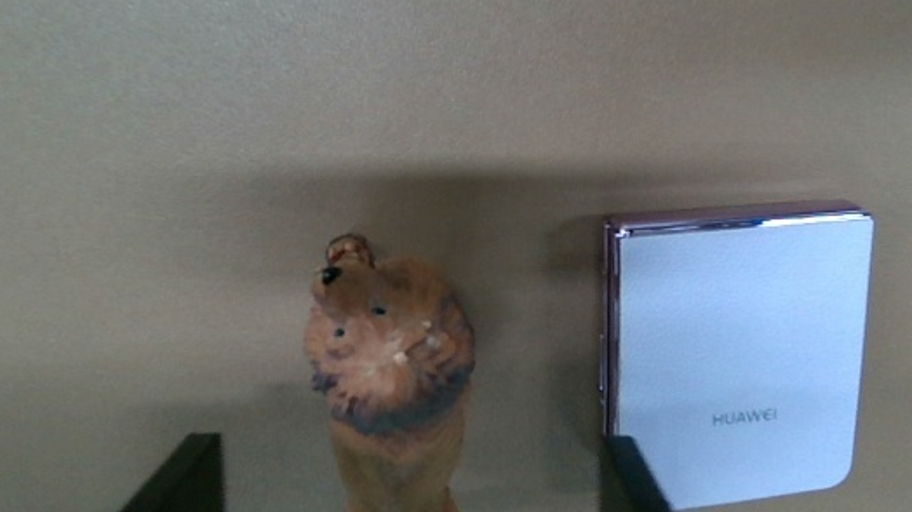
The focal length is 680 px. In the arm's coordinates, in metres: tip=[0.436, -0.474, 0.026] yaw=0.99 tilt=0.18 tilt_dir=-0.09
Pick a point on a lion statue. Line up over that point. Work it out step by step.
Lion statue: at (387, 434)
Spot straight below the gripper: (412, 454)
Error right in the picture: about -0.006 m
Error up in the picture: about 0.011 m
Picture right, in the arm's axes = (cos(yaw), sin(yaw)) = (cos(0.99), sin(0.99)) = (0.549, 0.836)
Picture up, in the arm's axes = (-sin(yaw), cos(yaw)) = (-0.836, 0.549)
Move = error right * picture right + error up * picture up = -0.006 * (0.549, 0.836) + 0.011 * (-0.836, 0.549) = (-0.012, 0.001) m
New position = tip + move = (0.436, -0.474) + (-0.012, 0.001) = (0.424, -0.473) m
Length of the move = sqrt((-0.012)^2 + 0.001^2) = 0.012 m
Lined up before the move (within 0.02 m)? 0.012 < 0.02, so yes
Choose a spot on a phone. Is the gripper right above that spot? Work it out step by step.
Phone: at (738, 356)
Spot straight below the gripper: (412, 454)
Error right in the picture: about 0.094 m
Error up in the picture: about 0.009 m
Picture right, in the arm's axes = (cos(yaw), sin(yaw)) = (cos(0.99), sin(0.99)) = (0.549, 0.836)
Picture up, in the arm's axes = (-sin(yaw), cos(yaw)) = (-0.836, 0.549)
Move = error right * picture right + error up * picture up = 0.094 * (0.549, 0.836) + 0.009 * (-0.836, 0.549) = (0.044, 0.084) m
New position = tip + move = (0.436, -0.474) + (0.044, 0.084) = (0.480, -0.390) m
Length of the move = sqrt(0.044^2 + 0.084^2) = 0.095 m
Lined up (within 0.02 m)? 0.095 >= 0.02, so no
